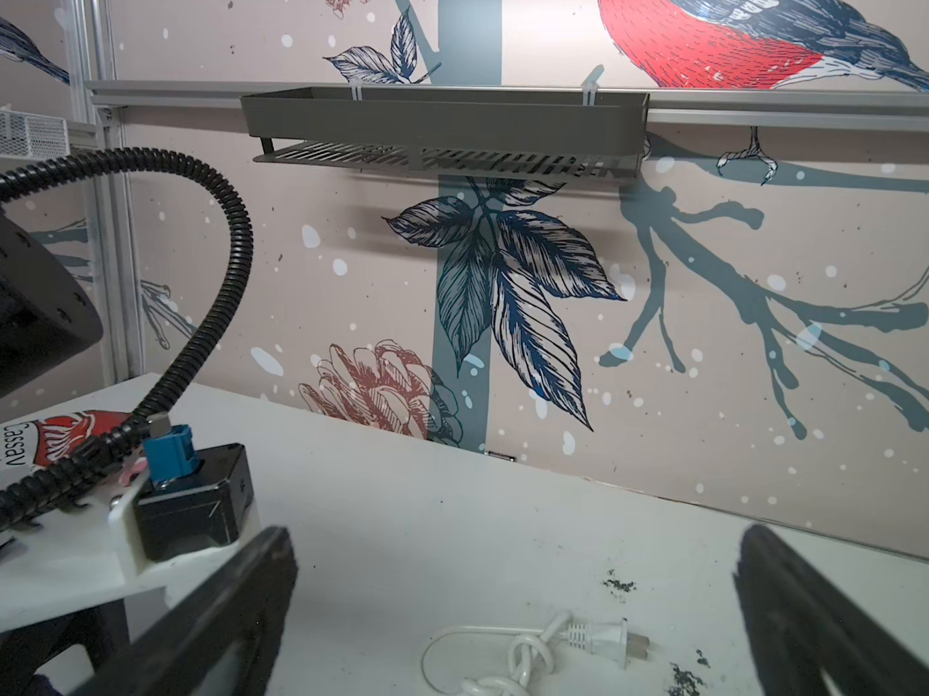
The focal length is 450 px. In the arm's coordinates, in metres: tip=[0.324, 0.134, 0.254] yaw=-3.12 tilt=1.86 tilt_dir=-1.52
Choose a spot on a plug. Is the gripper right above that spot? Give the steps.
Plug: pixel (604, 639)
Where the gripper would land: below the image
Error right in the image ≈ 0.089 m
Error up in the image ≈ 0.198 m
Image right, in the arm's axes = (cos(yaw), sin(yaw)) = (cos(-3.12), sin(-3.12)) = (-1.000, -0.022)
Image up, in the arm's axes = (-sin(yaw), cos(yaw)) = (0.022, -1.000)
Move = error right × image right + error up × image up = 0.089 × (-1.000, -0.022) + 0.198 × (0.022, -1.000) = (-0.085, -0.200) m
New position = tip + move = (0.324, 0.134) + (-0.085, -0.200) = (0.239, -0.066) m
Length of the move = √((-0.085)² + (-0.200)²) = 0.217 m
Lined up (within 0.02 m)? 0.217 ≥ 0.02, so no
